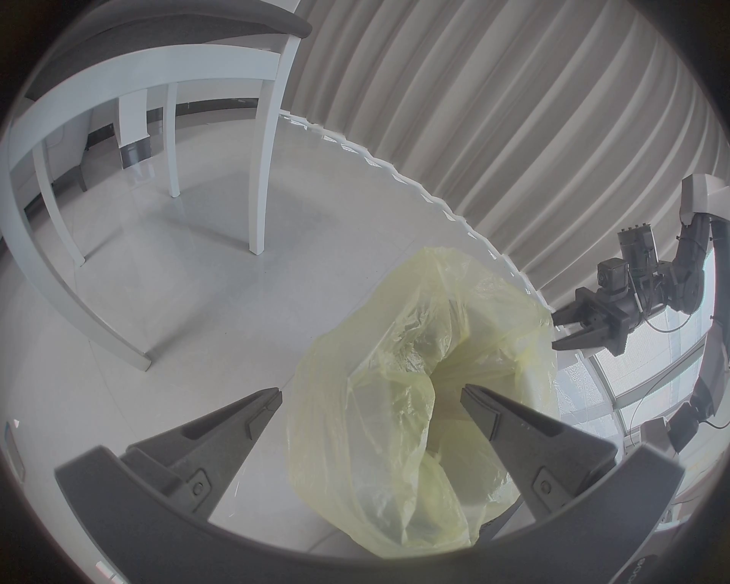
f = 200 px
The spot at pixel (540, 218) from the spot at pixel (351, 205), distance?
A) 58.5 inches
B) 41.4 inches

B

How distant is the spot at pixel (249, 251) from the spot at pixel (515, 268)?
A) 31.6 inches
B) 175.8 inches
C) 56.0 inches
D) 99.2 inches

C

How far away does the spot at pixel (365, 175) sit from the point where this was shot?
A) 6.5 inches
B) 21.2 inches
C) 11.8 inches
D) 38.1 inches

D

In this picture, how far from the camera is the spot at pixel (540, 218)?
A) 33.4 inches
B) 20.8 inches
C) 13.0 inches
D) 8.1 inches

A

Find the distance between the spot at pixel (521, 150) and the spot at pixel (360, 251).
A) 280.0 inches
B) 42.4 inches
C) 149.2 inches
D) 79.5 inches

B

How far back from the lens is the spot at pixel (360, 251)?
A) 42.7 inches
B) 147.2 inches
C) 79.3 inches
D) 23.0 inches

D

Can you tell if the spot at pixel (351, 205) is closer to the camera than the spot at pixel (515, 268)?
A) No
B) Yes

B

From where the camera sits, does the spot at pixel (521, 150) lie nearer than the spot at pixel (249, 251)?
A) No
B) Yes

A

